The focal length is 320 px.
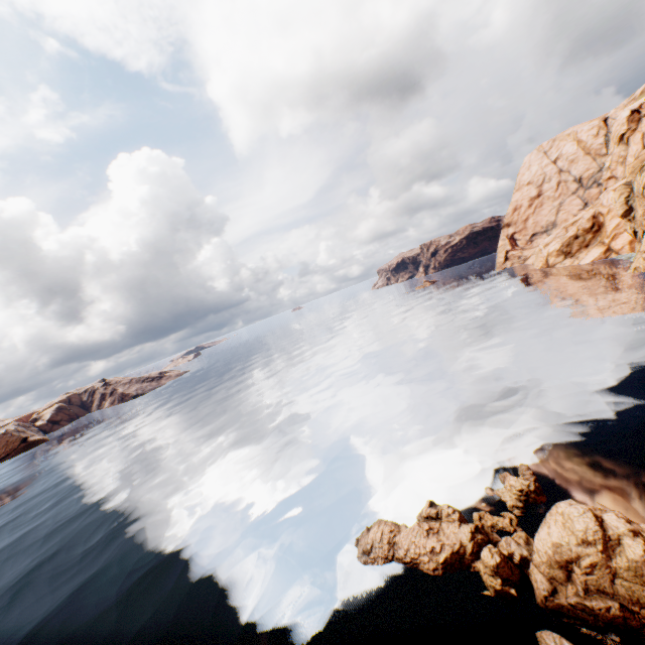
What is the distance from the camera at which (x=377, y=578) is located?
14062 millimetres

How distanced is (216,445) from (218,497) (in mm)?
12313

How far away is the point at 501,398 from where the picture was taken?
960 inches

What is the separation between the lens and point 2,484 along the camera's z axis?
6078cm

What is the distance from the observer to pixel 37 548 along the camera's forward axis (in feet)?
95.8

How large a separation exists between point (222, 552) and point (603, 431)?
894 inches

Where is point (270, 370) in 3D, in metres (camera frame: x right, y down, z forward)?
(-11.39, 10.50, 70.75)

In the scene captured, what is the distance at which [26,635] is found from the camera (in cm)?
1880

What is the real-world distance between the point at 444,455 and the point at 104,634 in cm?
2098

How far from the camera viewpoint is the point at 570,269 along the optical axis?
56656 millimetres

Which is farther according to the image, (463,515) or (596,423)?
(596,423)

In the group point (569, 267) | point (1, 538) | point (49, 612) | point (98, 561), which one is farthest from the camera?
point (569, 267)

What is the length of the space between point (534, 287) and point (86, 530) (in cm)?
6651

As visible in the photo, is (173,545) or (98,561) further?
(98,561)

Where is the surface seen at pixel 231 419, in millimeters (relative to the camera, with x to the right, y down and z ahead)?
(-12903, 13759, 45625)

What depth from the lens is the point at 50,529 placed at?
32156 mm

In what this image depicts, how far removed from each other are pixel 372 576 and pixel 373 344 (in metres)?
45.0

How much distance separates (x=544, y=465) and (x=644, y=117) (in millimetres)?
75340

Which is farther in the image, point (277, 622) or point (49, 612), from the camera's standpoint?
point (49, 612)

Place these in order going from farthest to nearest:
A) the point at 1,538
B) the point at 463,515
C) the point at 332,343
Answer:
1. the point at 332,343
2. the point at 1,538
3. the point at 463,515

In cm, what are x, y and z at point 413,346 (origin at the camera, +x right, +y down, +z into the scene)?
(1332, 346, 4709)

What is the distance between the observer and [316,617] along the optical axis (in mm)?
13438

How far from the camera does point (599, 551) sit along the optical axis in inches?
388
